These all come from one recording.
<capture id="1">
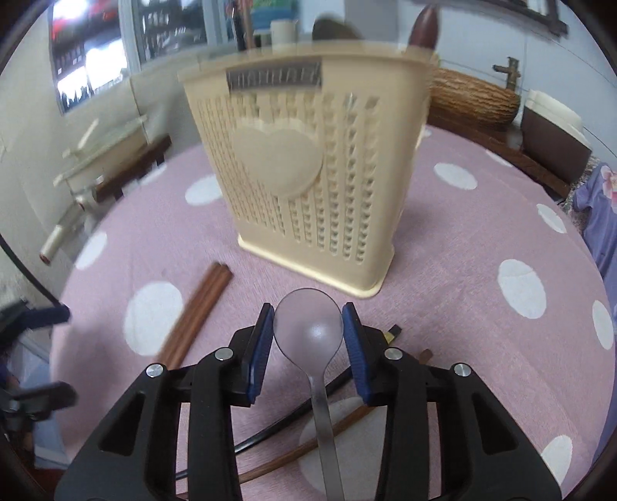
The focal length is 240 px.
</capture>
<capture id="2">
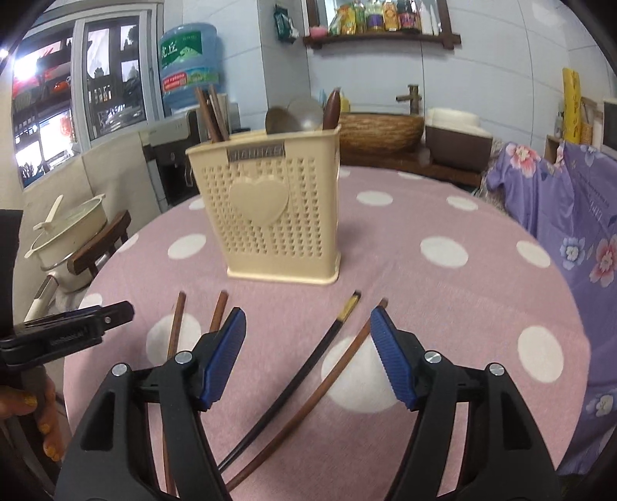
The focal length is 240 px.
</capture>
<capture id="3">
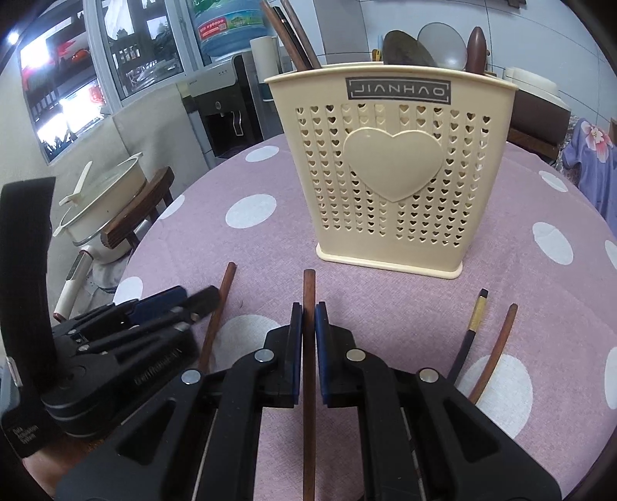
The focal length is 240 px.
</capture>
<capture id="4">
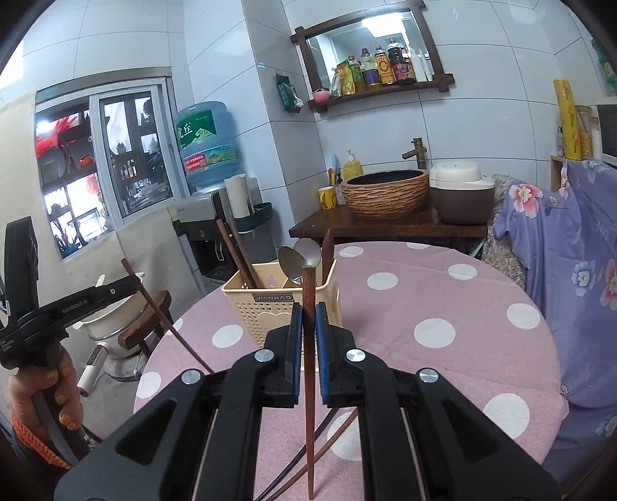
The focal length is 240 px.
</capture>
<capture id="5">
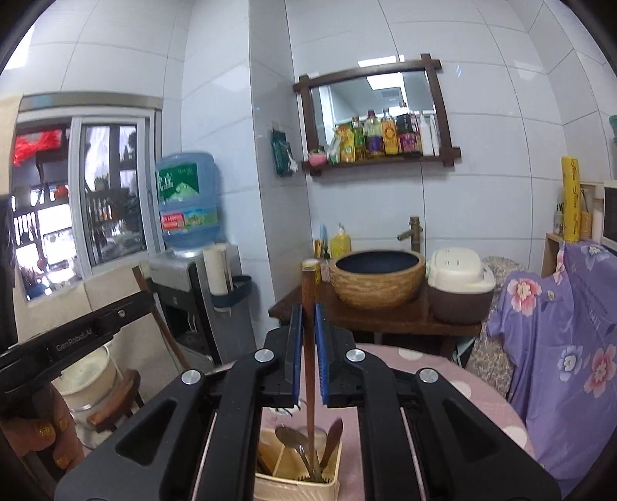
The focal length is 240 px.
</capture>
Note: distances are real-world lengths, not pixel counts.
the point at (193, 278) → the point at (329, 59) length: 125 centimeters
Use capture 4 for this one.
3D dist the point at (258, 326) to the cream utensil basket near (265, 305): 5 centimeters
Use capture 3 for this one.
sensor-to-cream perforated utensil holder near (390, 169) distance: 13 centimeters
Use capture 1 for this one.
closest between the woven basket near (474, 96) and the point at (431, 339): the point at (431, 339)
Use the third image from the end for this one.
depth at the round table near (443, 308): 15 centimeters
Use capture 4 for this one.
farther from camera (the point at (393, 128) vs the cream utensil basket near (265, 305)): the point at (393, 128)
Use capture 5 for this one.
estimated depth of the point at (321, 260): 115 centimeters
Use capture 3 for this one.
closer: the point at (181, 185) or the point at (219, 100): the point at (219, 100)
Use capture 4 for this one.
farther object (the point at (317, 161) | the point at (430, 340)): the point at (317, 161)
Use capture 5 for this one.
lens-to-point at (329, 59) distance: 97 centimeters
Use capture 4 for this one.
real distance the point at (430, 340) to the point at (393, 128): 105 centimeters
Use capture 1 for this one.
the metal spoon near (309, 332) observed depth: 12 centimeters
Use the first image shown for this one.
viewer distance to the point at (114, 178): 35 centimeters
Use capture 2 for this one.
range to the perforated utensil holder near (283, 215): 21 centimeters
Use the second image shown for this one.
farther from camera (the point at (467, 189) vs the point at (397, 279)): the point at (467, 189)
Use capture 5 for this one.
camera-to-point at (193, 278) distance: 77 centimeters
